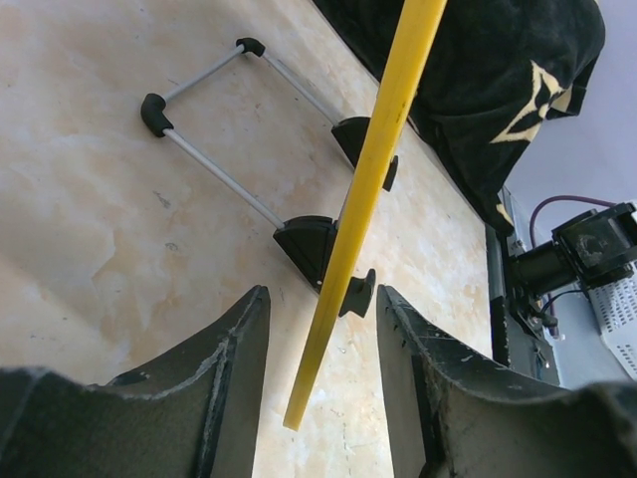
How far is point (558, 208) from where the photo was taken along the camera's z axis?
0.847 meters

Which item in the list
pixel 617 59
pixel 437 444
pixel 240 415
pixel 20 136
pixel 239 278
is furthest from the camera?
pixel 617 59

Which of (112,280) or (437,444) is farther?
(112,280)

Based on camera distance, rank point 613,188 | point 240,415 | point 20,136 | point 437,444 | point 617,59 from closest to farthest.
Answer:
1. point 437,444
2. point 240,415
3. point 20,136
4. point 617,59
5. point 613,188

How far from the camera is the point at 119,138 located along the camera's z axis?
0.687 feet

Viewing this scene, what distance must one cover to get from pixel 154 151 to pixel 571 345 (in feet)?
2.174

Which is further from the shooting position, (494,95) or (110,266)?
(494,95)

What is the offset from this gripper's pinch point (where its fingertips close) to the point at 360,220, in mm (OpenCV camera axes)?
(9, -23, -51)

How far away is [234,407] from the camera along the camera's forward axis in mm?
83

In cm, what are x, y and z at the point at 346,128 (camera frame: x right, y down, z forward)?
(2.3, -9.1, 35.8)

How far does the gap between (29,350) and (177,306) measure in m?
0.059

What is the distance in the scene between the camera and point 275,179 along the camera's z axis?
11.41 inches

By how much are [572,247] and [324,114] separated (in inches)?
13.94

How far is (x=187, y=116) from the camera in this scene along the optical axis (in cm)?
25.5

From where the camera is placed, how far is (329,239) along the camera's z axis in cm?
24.0

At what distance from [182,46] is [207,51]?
0.022 metres

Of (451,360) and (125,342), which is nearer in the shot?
(451,360)

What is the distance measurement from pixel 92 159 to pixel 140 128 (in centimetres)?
3.8

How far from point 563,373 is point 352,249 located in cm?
56.5

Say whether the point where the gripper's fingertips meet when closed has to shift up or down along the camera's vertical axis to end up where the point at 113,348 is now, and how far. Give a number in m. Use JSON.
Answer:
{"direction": "down", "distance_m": 0.022}

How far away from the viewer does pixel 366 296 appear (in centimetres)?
26.0

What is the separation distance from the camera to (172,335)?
182mm

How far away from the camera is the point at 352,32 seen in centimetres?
54.6

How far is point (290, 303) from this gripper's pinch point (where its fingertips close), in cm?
9.8

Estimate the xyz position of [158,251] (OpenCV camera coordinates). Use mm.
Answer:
(-73, 6, 196)

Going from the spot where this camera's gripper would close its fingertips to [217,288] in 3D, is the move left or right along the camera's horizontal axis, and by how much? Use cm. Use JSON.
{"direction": "left", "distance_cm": 5.1}

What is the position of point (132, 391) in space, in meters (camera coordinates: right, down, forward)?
(-0.028, 0.023, 0.064)
